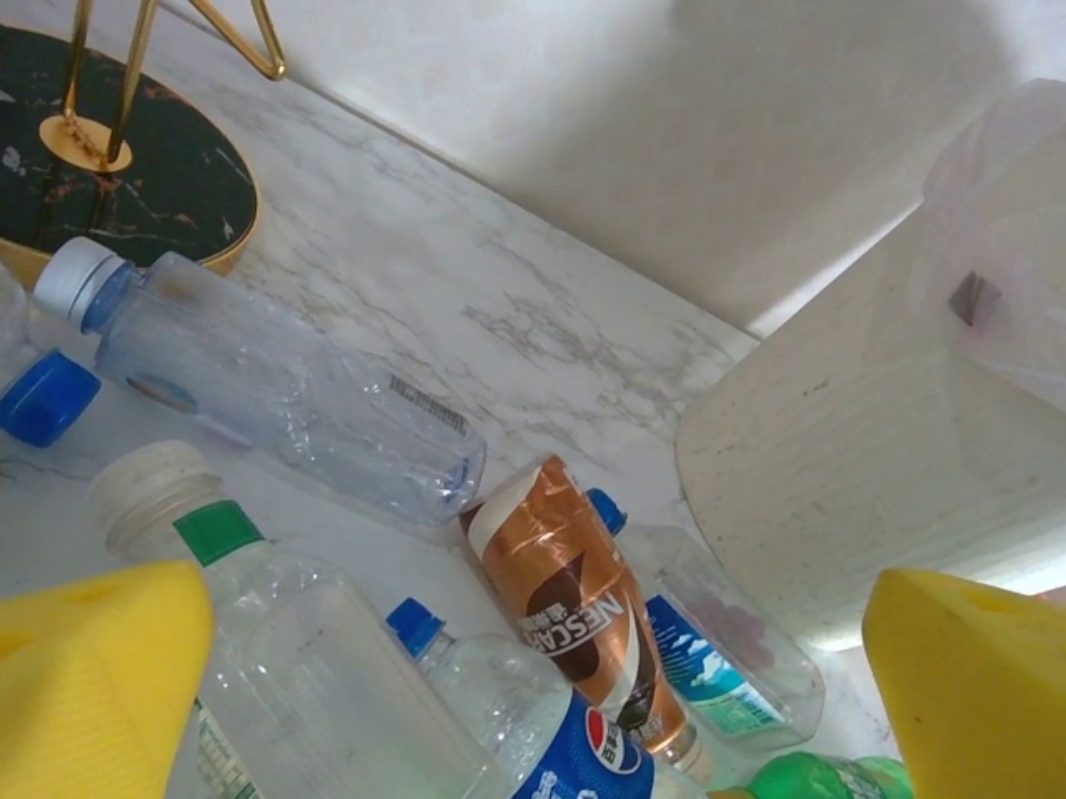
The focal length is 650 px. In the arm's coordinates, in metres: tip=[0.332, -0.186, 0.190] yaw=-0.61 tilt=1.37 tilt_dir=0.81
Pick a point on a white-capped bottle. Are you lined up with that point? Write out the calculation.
White-capped bottle: at (285, 640)
Where the gripper would land, going straight down: (237, 791)
Gap right in the image ≈ -0.001 m
Gap up in the image ≈ 0.038 m
Image right, in the arm's axes = (cos(yaw), sin(yaw)) = (cos(-0.61), sin(-0.61)) = (0.820, -0.573)
Image up, in the arm's axes = (-sin(yaw), cos(yaw)) = (0.573, 0.820)
Move = gap right × image right + gap up × image up = -0.001 × (0.820, -0.573) + 0.038 × (0.573, 0.820) = (0.021, 0.032) m
New position = tip + move = (0.332, -0.186) + (0.021, 0.032) = (0.353, -0.154) m
Distance to move = √(0.021² + 0.032²) = 0.038 m
Lined up (within 0.02 m)? 0.038 ≥ 0.02, so no
